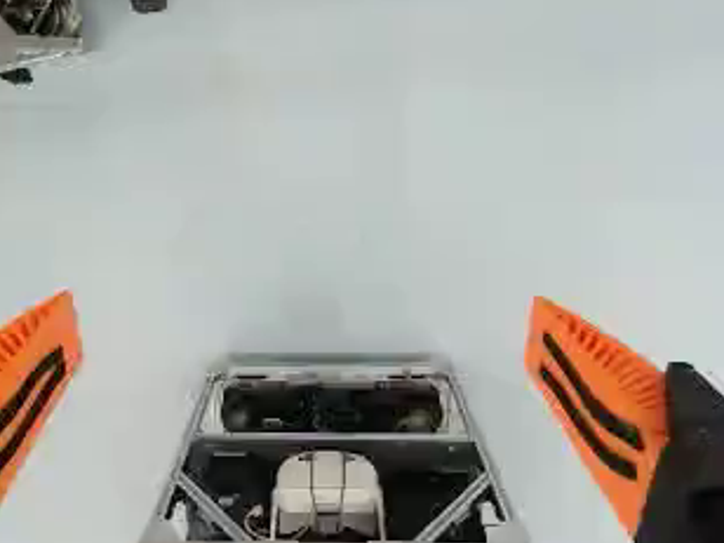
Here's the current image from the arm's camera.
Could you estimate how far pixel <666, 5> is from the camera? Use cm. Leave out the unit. 108.5
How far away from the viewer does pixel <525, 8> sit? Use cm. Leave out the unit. 106.8
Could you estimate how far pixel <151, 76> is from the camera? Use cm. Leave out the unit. 106.9
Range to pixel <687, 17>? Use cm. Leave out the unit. 109.6
